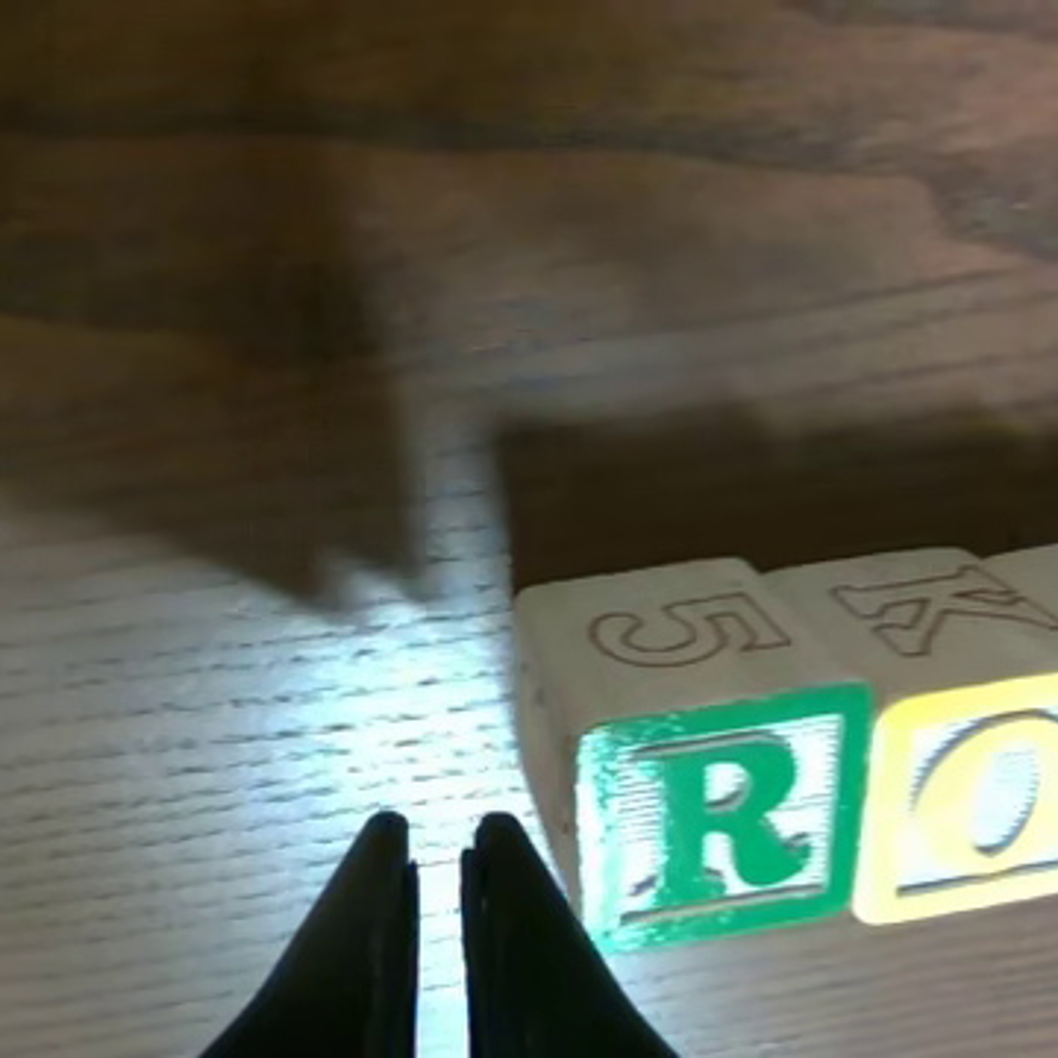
To grasp the green block seen at 724,783, what opening width is needed in centimeters? 3.0
Say the depth of the green block seen at 724,783. Report lengths in centimeters. 9.6
How far away does the yellow block seen at 1003,759 sit from the point where this was shot in centimeters? 10.0
